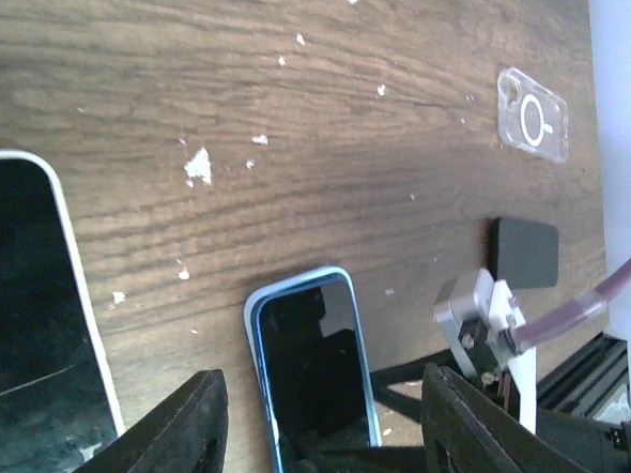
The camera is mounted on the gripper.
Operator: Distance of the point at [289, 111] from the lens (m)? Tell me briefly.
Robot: From the lens, the point at [289, 111] is about 0.262 m away.
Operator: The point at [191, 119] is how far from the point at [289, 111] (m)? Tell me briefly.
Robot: The straight-line distance between the point at [289, 111] and the point at [191, 119] is 0.065 m.
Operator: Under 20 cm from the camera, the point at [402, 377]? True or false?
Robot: false
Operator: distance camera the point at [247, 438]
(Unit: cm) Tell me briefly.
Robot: Relative to the camera, the point at [247, 438] sits at a depth of 23.9 cm.
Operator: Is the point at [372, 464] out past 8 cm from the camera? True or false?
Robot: true
